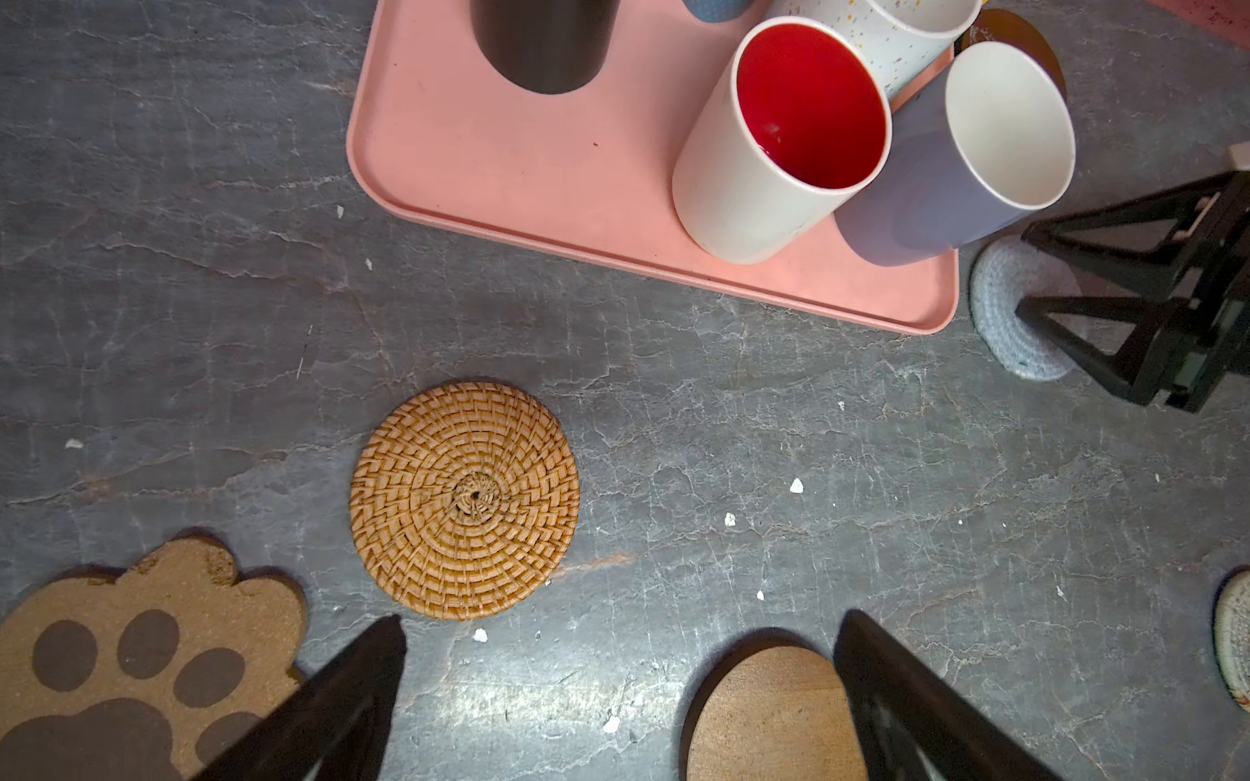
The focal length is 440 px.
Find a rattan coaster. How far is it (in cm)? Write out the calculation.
Location: (465, 500)
Edge pixels: (433, 390), (496, 612)
Apparent span = sqrt((496 - 433)^2 + (612 - 390)^2) = 231 px
Actual span: about 10.7 cm
Distance = focal length * actual span / apparent span = 440 * 10.7 / 231 = 20.4 cm
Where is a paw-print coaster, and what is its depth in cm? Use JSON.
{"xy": [136, 663], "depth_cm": 17.8}
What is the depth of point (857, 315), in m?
0.276
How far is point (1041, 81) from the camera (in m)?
0.236
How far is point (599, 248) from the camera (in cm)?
25.5
